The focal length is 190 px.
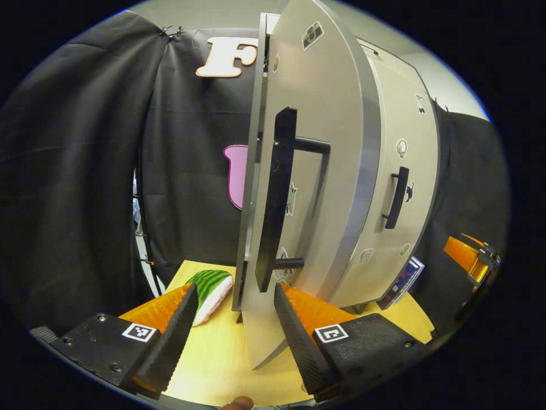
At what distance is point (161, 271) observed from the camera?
2.170ft

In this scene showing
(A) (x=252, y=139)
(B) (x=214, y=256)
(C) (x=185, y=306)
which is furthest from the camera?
(B) (x=214, y=256)

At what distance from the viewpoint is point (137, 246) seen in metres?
0.580

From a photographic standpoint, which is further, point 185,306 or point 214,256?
point 214,256

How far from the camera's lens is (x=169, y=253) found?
656 mm

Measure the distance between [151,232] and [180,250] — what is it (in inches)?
6.71

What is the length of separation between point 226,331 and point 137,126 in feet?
2.644

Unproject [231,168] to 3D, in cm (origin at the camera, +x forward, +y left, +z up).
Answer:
(64.7, 14.9, 15.3)

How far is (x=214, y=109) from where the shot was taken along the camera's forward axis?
0.562 metres

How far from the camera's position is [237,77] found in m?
0.519

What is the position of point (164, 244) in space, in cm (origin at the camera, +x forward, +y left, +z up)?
(62.9, 43.9, -18.6)

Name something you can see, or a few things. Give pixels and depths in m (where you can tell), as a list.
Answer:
- pale wooden counter [216,364]
- green-striped watermelon-slice toy [211,285]: 0.511 m

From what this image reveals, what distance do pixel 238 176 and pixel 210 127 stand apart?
23.9cm

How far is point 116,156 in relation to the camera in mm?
369

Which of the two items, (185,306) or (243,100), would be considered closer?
(185,306)

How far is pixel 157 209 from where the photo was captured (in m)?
0.580

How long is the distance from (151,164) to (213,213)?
32.3cm

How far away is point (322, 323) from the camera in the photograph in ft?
0.274
